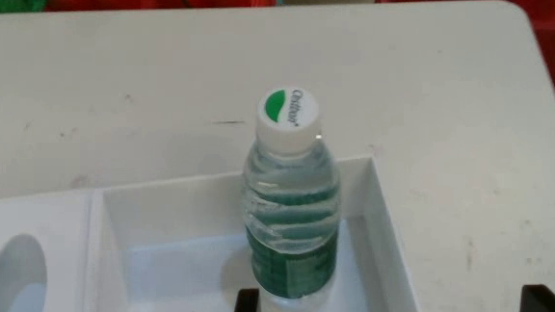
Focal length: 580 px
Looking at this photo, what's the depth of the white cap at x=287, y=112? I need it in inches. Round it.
I'd estimate 11 inches.
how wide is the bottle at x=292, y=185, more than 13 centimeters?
no
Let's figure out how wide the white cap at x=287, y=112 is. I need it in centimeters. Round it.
About 3 centimeters across.
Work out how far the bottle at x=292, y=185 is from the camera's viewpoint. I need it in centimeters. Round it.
Its depth is about 31 centimeters.
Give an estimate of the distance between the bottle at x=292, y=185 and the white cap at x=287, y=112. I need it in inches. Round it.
Roughly 2 inches in a straight line.
